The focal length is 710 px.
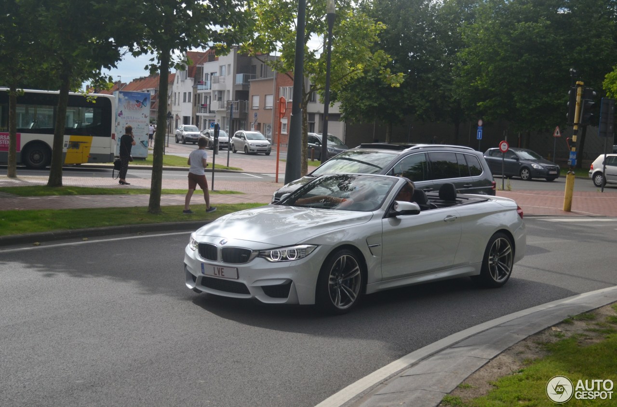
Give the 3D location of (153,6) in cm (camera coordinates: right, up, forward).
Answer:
(-292, 370, 1335)

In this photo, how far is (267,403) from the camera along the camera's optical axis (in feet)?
14.9

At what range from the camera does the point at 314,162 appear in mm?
43281

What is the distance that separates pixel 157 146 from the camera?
1356cm

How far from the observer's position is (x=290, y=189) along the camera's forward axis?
499 inches

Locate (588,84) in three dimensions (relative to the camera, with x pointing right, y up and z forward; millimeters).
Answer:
(18311, 7778, 46469)

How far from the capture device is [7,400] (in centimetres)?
440

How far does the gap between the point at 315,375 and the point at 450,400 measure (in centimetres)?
122

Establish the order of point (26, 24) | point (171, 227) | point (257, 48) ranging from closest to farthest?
point (171, 227), point (26, 24), point (257, 48)

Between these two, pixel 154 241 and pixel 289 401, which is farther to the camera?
pixel 154 241

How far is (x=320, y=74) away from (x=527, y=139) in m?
31.7

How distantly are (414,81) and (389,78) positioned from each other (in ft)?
97.6

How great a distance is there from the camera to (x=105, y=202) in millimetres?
16141

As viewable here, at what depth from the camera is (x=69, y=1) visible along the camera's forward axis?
45.1 feet

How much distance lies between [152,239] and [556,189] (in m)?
23.4

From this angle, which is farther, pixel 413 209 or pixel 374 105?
pixel 374 105

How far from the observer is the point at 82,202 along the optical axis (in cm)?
1594

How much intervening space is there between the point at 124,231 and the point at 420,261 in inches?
250

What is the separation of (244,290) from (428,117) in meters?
51.7

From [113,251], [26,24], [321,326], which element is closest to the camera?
[321,326]

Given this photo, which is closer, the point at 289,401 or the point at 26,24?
the point at 289,401

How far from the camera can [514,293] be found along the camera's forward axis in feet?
28.3

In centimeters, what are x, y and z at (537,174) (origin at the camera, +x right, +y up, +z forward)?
(1188, 152, 3688)
